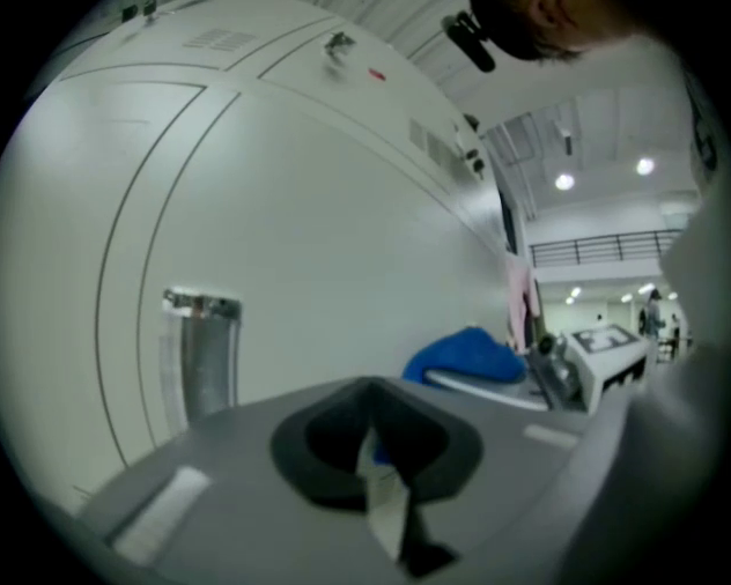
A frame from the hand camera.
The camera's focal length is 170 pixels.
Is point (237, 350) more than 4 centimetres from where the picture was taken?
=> Yes.
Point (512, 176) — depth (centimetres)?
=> About 325.8 centimetres from the camera.
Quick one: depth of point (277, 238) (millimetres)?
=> That's 94 millimetres.
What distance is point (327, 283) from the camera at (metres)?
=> That's 0.111 metres.
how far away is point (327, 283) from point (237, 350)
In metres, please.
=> ~0.066 metres
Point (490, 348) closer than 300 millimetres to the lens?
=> Yes.
